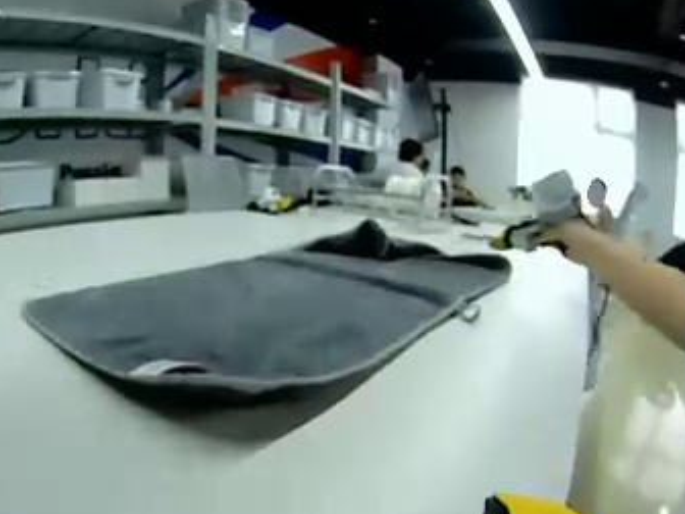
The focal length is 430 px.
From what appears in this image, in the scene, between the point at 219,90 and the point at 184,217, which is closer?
the point at 184,217

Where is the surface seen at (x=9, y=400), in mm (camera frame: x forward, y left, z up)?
(201, 206, -87)

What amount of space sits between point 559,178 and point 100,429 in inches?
25.69

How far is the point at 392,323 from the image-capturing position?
1.397 ft

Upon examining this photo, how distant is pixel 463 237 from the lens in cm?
132.2

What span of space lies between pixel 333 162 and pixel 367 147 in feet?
2.716

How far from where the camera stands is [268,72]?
3419 mm

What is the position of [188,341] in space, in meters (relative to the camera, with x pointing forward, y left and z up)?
(0.321, 0.120, -0.066)

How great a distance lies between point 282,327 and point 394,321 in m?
0.117

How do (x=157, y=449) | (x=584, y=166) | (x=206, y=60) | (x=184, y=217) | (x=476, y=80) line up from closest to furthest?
1. (x=157, y=449)
2. (x=184, y=217)
3. (x=206, y=60)
4. (x=584, y=166)
5. (x=476, y=80)

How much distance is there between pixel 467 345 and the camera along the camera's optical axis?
0.398 metres

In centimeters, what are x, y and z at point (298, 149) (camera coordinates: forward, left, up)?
(442.4, 41.9, 111.7)

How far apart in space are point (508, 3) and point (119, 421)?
4169mm

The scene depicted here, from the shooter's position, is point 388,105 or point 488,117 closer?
point 388,105

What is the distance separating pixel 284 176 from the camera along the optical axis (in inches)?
140.65

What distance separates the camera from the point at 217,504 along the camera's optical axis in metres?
0.161

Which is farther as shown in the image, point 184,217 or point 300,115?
point 300,115

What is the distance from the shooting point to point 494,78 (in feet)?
19.441

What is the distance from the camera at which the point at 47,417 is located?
196 mm

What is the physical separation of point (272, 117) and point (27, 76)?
6.226 feet

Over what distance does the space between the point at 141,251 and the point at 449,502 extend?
67.0 centimetres

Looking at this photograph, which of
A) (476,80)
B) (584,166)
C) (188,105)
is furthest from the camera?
(476,80)

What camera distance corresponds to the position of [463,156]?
21.000ft
